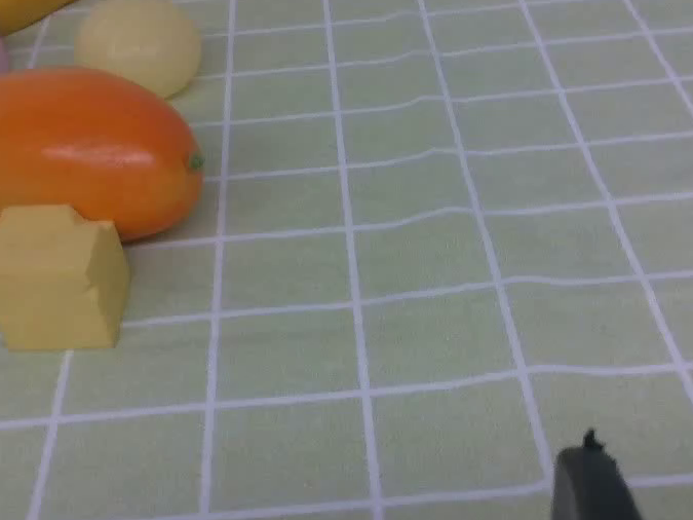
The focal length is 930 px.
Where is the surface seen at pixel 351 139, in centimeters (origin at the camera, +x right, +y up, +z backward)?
(0.2, 5.0, -38.9)

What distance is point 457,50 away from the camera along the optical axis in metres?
0.43

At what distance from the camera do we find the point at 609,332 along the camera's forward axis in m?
0.30

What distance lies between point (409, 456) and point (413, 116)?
17.6 centimetres

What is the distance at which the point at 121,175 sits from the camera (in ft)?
1.03

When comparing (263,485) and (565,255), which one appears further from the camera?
(565,255)

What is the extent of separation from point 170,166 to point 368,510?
0.14 meters

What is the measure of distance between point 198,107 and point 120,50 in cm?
4.1

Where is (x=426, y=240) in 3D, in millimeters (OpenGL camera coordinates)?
(29, 7, -337)

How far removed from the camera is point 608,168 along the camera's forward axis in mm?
363

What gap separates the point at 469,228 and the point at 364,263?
4.2 centimetres

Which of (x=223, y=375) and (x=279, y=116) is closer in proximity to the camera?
(x=223, y=375)

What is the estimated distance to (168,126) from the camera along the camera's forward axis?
0.33 meters

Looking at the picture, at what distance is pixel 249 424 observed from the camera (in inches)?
10.98

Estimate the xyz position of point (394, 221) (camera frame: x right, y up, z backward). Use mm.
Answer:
(18, 14, -347)

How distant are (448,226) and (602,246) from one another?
0.05m

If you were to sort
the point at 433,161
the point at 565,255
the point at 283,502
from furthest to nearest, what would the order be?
1. the point at 433,161
2. the point at 565,255
3. the point at 283,502

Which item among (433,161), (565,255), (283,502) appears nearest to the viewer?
(283,502)

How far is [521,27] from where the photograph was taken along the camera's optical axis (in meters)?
0.45

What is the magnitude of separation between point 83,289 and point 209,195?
3.42 inches

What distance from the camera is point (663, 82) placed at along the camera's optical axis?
0.40 meters

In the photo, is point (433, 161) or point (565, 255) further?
point (433, 161)

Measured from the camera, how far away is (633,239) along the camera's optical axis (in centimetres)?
33.1
